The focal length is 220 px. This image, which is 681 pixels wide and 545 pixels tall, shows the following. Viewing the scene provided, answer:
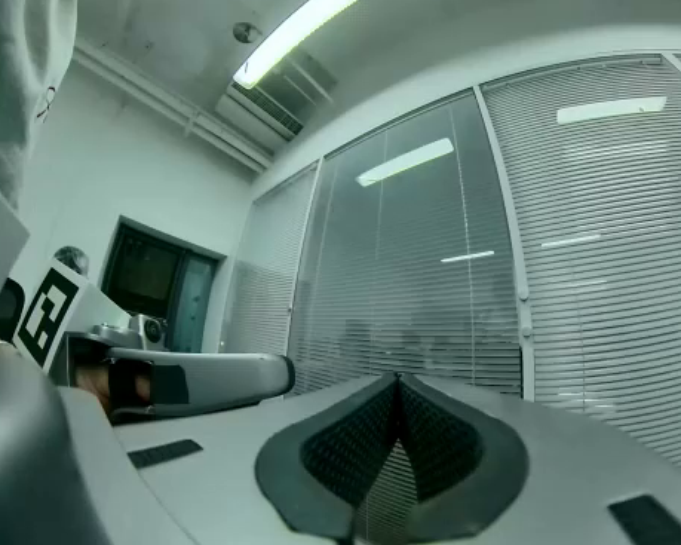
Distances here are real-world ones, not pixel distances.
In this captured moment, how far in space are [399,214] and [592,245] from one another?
0.76 m

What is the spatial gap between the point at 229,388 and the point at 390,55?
8.773 ft

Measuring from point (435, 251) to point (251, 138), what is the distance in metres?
2.73

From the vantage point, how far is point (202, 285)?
8.599ft

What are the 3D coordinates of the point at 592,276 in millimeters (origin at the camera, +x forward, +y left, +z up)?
(383, -696, -25)

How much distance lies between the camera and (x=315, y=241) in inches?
53.34

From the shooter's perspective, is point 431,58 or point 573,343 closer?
point 573,343

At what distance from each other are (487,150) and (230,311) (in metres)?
2.20

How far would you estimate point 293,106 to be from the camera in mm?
2384

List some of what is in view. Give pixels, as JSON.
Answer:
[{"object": "closed panel", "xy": [646, 281]}, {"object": "dark doorway", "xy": [156, 281]}, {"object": "see-through panel", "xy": [408, 281]}]

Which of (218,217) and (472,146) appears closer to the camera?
(472,146)

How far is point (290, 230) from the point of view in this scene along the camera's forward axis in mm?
1613

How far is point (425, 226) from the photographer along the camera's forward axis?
2.819 ft

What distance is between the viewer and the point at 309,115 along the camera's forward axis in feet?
7.54

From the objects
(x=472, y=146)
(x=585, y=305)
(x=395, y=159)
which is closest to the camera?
(x=585, y=305)

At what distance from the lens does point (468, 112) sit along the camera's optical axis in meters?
0.85

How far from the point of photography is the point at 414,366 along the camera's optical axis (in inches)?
28.95

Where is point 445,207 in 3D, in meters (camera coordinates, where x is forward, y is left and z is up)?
(0.812, -0.418, 0.267)
